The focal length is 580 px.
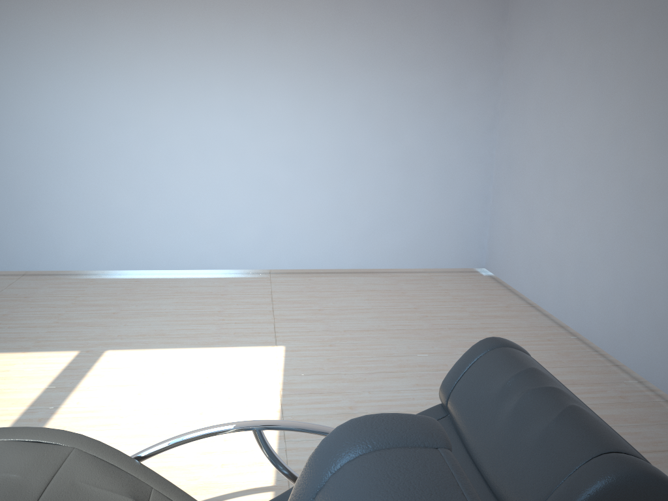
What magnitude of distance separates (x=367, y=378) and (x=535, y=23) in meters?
3.53

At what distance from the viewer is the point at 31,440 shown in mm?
1643

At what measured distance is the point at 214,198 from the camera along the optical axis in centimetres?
570

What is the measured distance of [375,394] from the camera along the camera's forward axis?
11.3 feet

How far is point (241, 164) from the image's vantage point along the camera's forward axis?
5.66 metres

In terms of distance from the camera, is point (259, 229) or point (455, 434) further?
point (259, 229)

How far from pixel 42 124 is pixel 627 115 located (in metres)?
4.88

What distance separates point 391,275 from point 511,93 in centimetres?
214

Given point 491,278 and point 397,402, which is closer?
point 397,402

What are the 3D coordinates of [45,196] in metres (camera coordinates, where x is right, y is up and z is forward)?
(-2.74, 0.52, 5.49)

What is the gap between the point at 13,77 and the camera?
5.21m

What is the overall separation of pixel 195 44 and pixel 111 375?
320 centimetres

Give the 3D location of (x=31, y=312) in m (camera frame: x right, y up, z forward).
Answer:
(-2.42, -0.49, 4.64)

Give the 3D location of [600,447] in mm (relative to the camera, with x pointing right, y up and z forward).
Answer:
(575, -426, 1248)

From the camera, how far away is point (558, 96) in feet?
15.5

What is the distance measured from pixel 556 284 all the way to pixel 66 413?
371cm

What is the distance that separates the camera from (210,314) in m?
4.72

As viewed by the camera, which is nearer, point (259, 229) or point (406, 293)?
point (406, 293)

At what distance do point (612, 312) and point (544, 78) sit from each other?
2.12m

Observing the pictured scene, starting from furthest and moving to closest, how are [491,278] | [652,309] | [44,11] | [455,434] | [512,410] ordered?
[491,278], [44,11], [652,309], [455,434], [512,410]

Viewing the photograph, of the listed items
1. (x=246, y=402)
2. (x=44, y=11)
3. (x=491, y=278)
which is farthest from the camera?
(x=491, y=278)

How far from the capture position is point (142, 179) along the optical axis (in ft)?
18.3

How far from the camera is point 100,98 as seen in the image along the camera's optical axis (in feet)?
17.5
